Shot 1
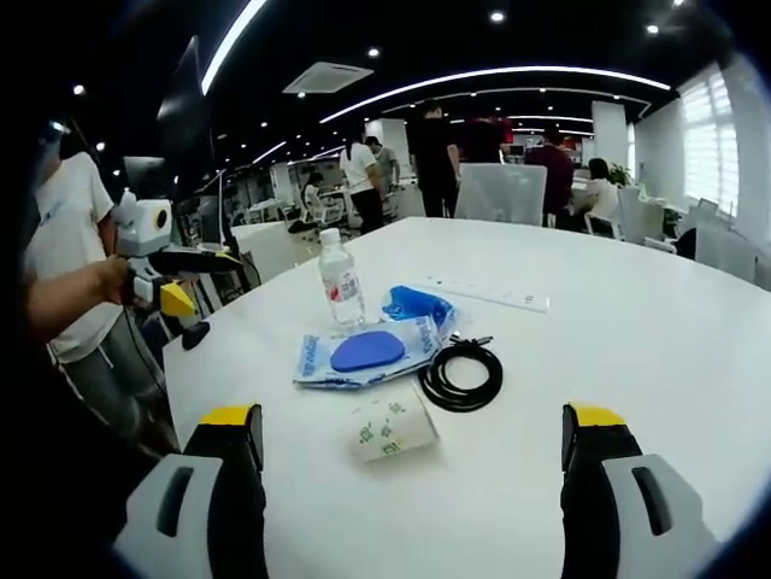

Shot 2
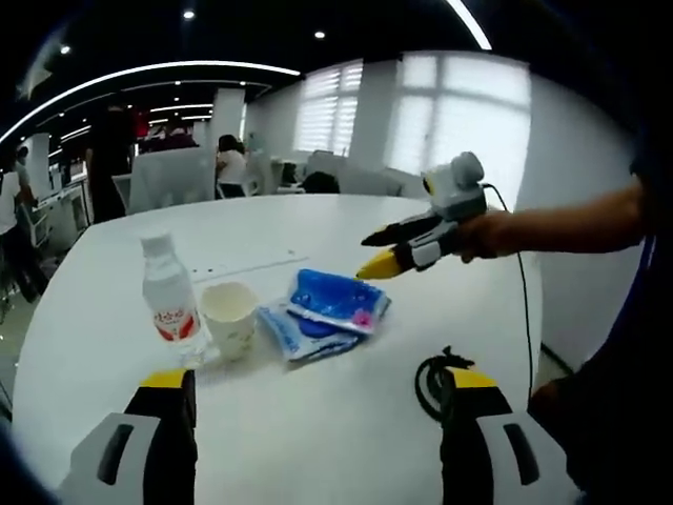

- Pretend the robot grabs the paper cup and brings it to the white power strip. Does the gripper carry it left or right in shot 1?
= right
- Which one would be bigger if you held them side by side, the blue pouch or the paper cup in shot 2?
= blue pouch
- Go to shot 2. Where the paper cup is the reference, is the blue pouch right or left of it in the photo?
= right
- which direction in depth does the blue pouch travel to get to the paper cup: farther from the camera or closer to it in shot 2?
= closer
